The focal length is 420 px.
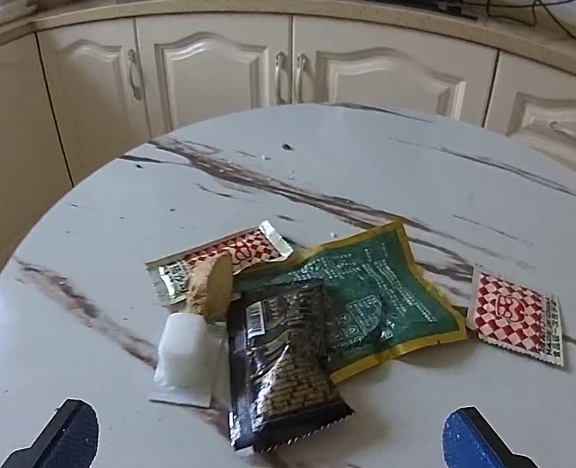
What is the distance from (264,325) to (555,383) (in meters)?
0.192

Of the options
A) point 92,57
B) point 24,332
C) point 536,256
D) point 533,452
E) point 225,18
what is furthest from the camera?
point 92,57

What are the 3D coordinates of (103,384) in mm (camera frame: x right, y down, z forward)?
(-109, 87, 235)

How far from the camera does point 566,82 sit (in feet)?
2.397

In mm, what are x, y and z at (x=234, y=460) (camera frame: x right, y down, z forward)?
(-27, 113, 203)

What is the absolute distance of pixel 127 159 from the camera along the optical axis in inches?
18.05

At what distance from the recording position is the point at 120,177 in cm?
42.6

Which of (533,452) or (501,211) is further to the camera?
(501,211)

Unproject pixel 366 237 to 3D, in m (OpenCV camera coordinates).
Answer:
(0.057, 0.002, 0.325)

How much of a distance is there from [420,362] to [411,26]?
757 millimetres

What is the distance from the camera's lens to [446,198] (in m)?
0.402

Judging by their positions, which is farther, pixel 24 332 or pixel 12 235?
pixel 12 235

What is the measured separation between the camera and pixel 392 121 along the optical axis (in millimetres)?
545

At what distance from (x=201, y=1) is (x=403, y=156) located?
0.725m

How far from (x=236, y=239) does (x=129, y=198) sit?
128mm

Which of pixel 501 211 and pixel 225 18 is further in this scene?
pixel 225 18

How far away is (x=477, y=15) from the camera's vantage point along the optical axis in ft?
3.097

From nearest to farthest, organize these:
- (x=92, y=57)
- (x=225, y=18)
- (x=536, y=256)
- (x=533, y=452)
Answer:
(x=533, y=452) → (x=536, y=256) → (x=225, y=18) → (x=92, y=57)

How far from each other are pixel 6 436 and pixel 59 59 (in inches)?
50.61

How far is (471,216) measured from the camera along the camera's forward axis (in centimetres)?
38.1

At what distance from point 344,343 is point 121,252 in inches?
7.38

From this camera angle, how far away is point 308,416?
20.9 cm

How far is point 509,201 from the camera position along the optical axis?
405mm
